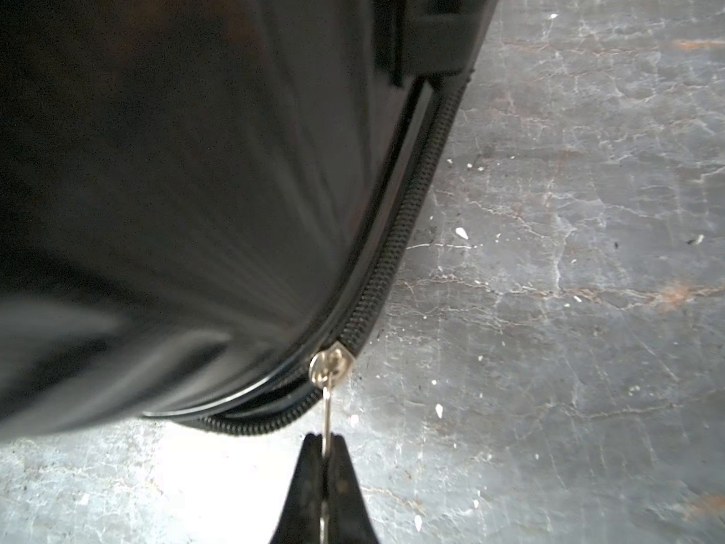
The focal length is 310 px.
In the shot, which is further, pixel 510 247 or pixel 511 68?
pixel 511 68

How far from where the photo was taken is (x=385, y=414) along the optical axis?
0.609 feet

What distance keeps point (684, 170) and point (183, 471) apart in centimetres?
36.0

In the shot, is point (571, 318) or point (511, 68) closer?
point (571, 318)

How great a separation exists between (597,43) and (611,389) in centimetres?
22.2

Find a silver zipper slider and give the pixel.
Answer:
[332,366]

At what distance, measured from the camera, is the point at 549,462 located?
0.178 m

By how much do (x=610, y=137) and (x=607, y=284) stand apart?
94mm

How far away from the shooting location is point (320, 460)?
0.266ft

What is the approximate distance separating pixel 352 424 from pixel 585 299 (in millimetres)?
156

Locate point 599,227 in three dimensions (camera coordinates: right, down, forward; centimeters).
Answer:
(14.6, -2.6, 20.7)

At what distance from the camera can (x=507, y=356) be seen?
0.191 metres

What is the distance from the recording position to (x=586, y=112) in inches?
8.87

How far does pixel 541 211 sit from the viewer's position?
0.691 feet

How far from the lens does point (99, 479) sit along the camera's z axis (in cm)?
18.1

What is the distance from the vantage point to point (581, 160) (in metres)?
0.218

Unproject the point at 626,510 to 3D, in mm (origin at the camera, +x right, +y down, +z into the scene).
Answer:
(135, 115, 173)
